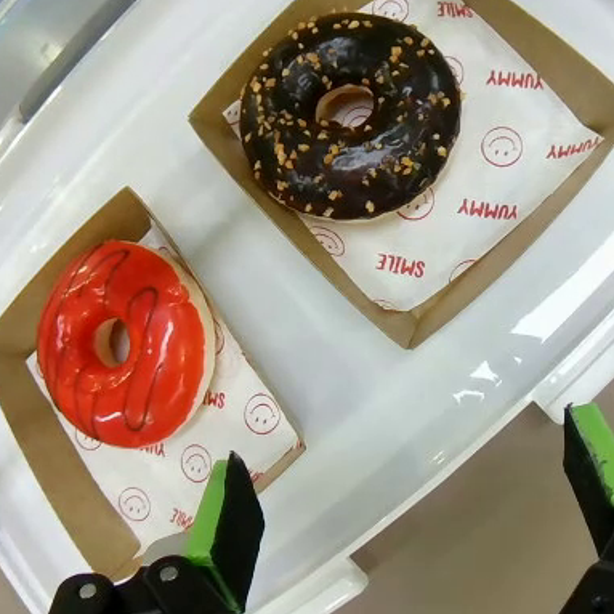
(1) Tell me if the chocolate donut seen at 321,165 is wider than 0.05 m. (yes/no)
Solution: Yes.
(2) How far does the red-glazed donut seen at 129,404 lie from the point of view of this shot?
Solution: About 0.233 m.
(3) dist the chocolate donut seen at 321,165 to the red-glazed donut seen at 129,404?
Solution: About 0.130 m.
